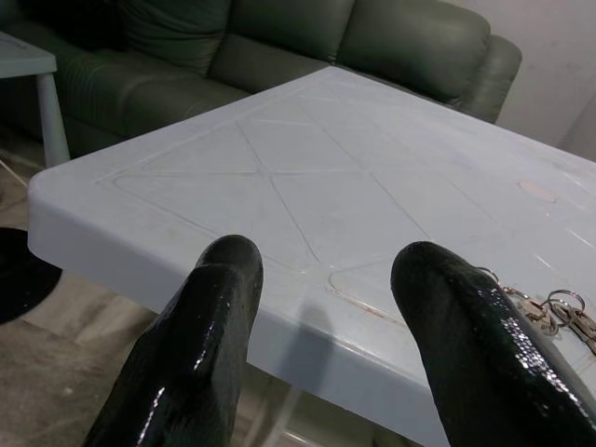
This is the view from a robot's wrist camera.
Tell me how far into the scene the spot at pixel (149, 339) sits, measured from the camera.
Estimated at 6 cm.

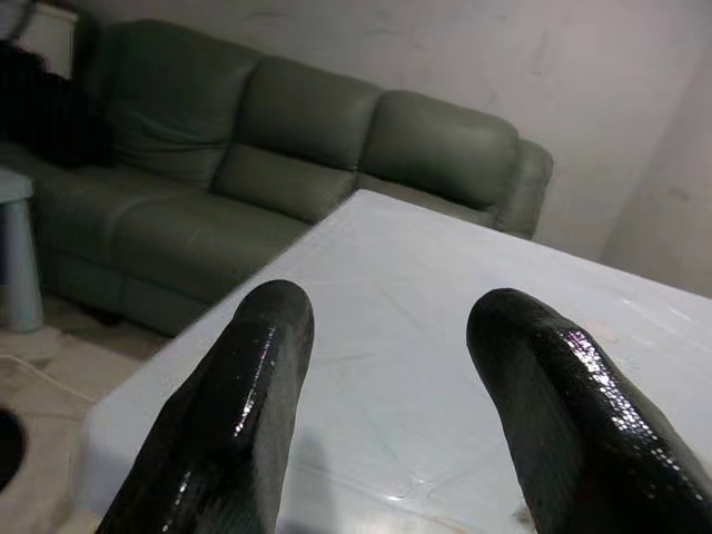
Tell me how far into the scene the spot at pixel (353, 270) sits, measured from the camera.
Estimated at 49 cm.

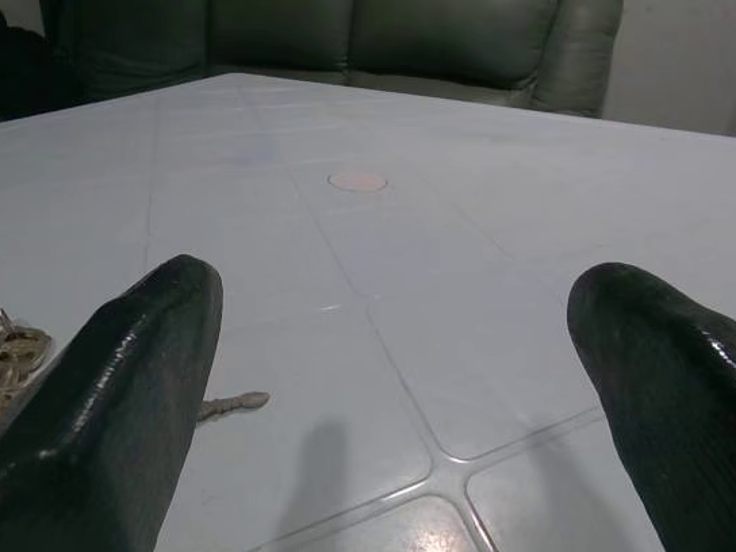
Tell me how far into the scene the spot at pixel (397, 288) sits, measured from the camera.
Estimated at 30 cm.

